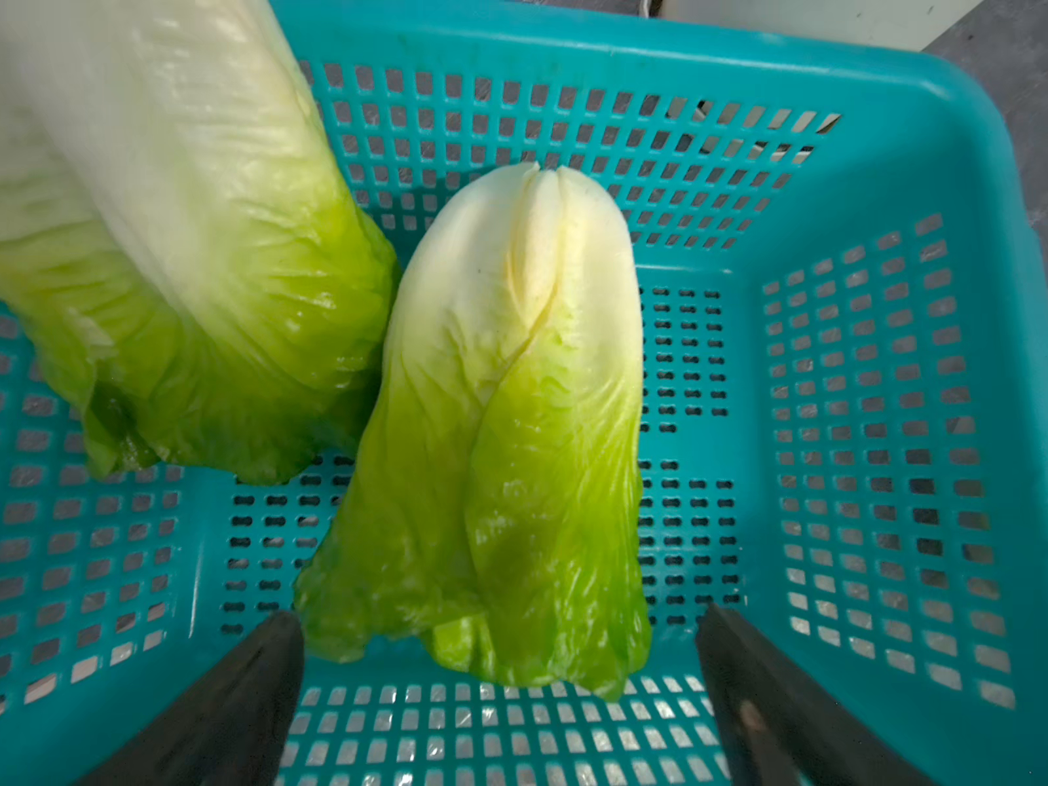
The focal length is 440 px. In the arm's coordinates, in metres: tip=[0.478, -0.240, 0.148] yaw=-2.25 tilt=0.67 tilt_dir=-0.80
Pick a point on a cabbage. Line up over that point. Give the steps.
Cabbage: at (106, 140)
Where the gripper would land: (486, 608)
Error right in the picture ≈ -0.083 m
Error up in the picture ≈ 0.096 m
Picture right, in the arm's axes = (cos(yaw), sin(yaw)) = (cos(-2.25), sin(-2.25)) = (-0.628, -0.778)
Picture up, in the arm's axes = (-sin(yaw), cos(yaw)) = (0.778, -0.628)
Move = error right × picture right + error up × picture up = -0.083 × (-0.628, -0.778) + 0.096 × (0.778, -0.628) = (0.127, 0.004) m
Target = tip + move = (0.478, -0.240) + (0.127, 0.004) = (0.605, -0.236) m
Length of the move = √(0.127² + 0.004²) = 0.127 m
Already lined up (within 0.02 m)? 0.127 ≥ 0.02, so no
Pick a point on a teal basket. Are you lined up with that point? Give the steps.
Teal basket: at (866, 503)
Where the gripper would land: (486, 608)
Error right in the picture ≈ 0.167 m
Error up in the picture ≈ 0.022 m
Picture right, in the arm's axes = (cos(yaw), sin(yaw)) = (cos(-2.25), sin(-2.25)) = (-0.628, -0.778)
Picture up, in the arm's axes = (-sin(yaw), cos(yaw)) = (0.778, -0.628)
Move = error right × picture right + error up × picture up = 0.167 × (-0.628, -0.778) + 0.022 × (0.778, -0.628) = (-0.088, -0.144) m
Target = tip + move = (0.478, -0.240) + (-0.088, -0.144) = (0.390, -0.384) m
Length of the move = √((-0.088)² + (-0.144)²) = 0.169 m
Lined up (within 0.02 m)? 0.169 ≥ 0.02, so no
